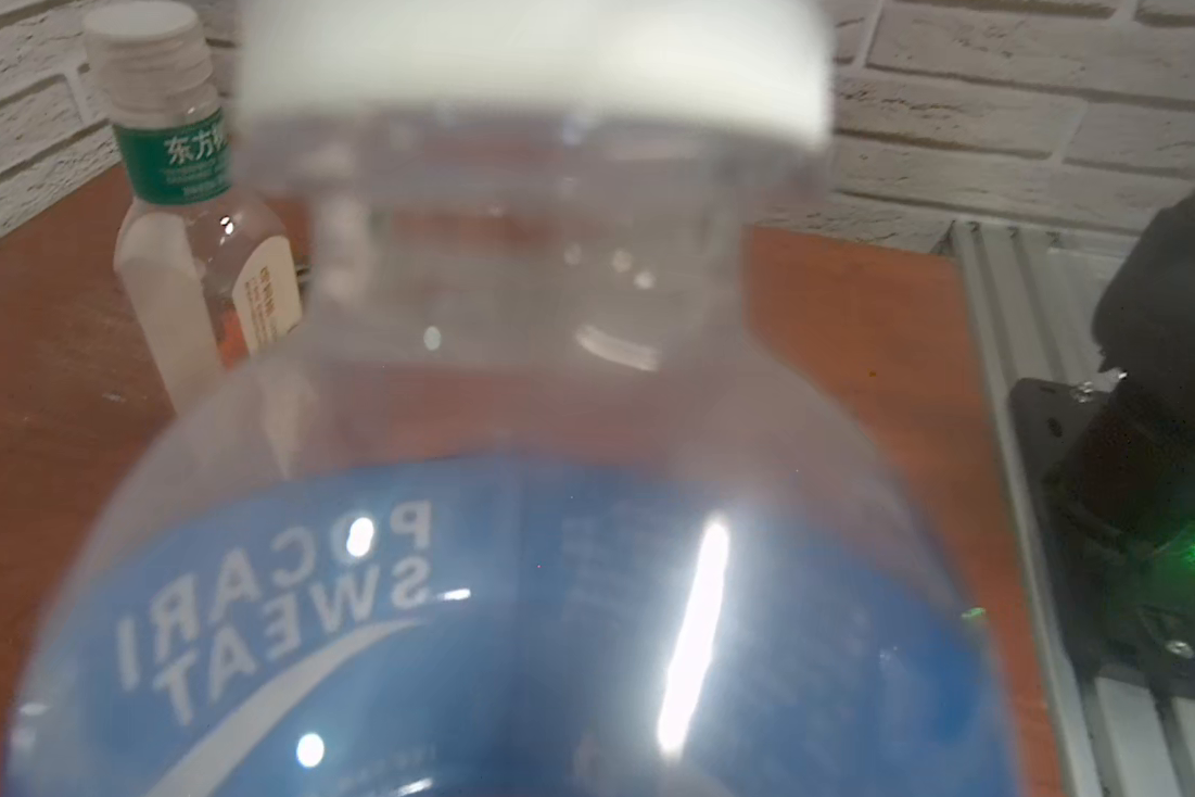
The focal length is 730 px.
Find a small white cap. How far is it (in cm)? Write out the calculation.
Pixel: (163, 50)
Edges: (92, 74), (207, 47)
Size in the image = √((207 - 92)² + (74 - 47)²) = 118 px
Physical size ≈ 4.2 cm
Distance = focal length · physical size / size in the image = 730 · 4.2 / 118 = 26.0 cm
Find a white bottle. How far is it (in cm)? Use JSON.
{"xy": [206, 267], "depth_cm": 31.5}
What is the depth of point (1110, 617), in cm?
36.7
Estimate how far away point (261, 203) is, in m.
0.323
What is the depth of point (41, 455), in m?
0.419
